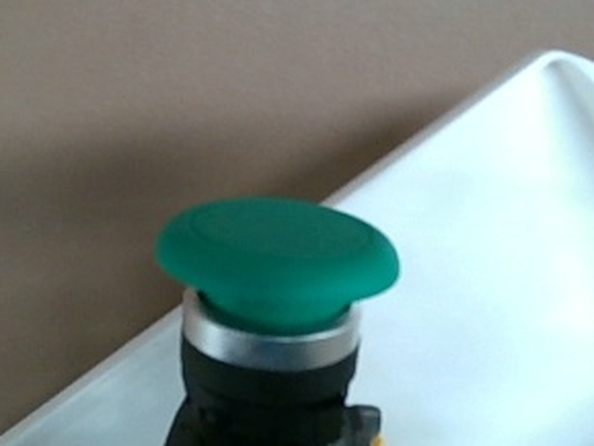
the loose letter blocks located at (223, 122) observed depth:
no loose letter blocks visible
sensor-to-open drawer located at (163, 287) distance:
open drawer not visible
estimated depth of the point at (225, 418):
12.5cm
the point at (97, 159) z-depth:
27.4cm
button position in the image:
(274, 346)
